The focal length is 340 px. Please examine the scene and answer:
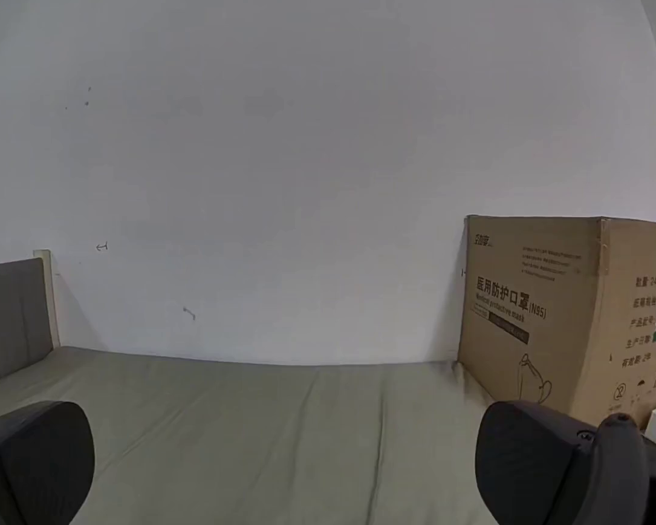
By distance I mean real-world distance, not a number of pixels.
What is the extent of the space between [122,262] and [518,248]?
1.213 meters

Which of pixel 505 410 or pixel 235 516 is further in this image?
pixel 235 516

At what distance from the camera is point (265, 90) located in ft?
3.285

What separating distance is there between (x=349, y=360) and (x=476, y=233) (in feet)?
1.904

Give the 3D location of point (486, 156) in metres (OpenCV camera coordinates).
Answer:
(0.549, -0.351, 1.068)

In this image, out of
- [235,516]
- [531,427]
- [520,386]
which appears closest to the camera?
[531,427]

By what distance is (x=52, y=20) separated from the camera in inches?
34.70

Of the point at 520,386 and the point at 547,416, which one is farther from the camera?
the point at 520,386

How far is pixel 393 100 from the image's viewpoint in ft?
3.379

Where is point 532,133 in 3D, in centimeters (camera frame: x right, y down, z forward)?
(75.8, -44.7, 106.1)

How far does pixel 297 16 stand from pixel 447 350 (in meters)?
1.260

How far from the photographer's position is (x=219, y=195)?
40.69 inches

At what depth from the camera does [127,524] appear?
0.371 metres

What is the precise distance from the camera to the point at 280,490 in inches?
20.38

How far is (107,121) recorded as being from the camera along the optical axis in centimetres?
97.2

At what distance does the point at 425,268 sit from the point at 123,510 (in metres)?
1.028

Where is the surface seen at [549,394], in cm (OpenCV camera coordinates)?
(48.6, 28.3, 61.8)

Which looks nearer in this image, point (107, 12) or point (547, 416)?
point (547, 416)

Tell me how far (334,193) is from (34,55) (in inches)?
55.54

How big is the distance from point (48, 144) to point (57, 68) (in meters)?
0.326

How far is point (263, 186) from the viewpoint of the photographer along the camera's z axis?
1040 mm

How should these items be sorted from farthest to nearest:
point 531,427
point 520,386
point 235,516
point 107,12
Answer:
point 107,12, point 520,386, point 235,516, point 531,427

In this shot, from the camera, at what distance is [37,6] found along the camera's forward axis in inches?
33.67
